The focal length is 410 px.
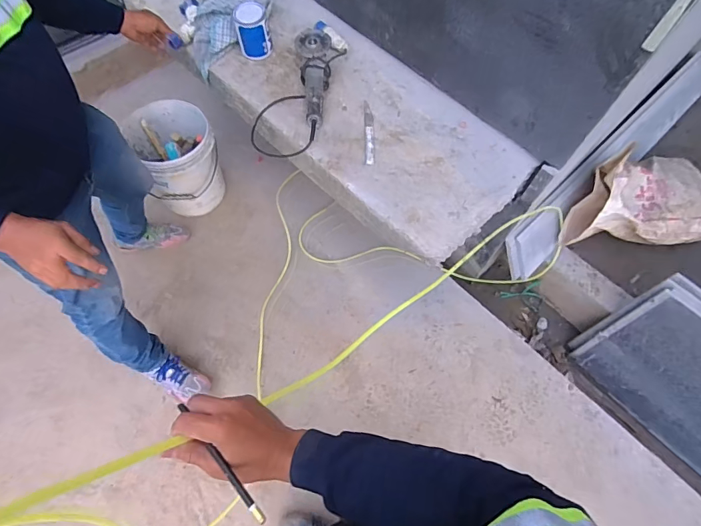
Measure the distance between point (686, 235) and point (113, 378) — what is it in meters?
2.199

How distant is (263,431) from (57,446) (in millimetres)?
1251

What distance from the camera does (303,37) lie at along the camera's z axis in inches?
48.43

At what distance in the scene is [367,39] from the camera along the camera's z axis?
1.354 metres

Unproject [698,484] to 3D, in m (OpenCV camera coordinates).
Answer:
(1.268, 0.805, 1.494)

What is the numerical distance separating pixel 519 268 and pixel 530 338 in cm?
37.8

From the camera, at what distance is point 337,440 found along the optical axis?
41.1cm

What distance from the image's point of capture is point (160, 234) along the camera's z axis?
1574mm

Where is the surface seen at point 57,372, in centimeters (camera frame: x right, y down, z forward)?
(-102.0, 38.0, 142.7)

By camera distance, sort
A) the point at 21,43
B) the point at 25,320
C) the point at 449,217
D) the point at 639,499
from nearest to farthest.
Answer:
the point at 21,43
the point at 449,217
the point at 639,499
the point at 25,320

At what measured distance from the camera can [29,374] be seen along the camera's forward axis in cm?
142.8

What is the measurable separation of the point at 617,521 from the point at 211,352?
4.657ft

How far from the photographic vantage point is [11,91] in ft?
2.157

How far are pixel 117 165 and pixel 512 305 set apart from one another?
156.4 centimetres

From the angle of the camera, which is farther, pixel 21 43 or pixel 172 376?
pixel 172 376

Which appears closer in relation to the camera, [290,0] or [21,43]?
[21,43]

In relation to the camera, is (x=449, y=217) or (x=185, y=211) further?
(x=185, y=211)

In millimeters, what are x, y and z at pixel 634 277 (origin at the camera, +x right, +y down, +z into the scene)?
(1148, 58, 1657)

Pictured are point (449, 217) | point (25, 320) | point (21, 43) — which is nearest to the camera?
point (21, 43)

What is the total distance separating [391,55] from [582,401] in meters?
1.333

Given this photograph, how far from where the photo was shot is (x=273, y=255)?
1.600 metres

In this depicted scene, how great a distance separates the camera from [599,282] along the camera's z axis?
1566mm

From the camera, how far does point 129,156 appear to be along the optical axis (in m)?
1.116
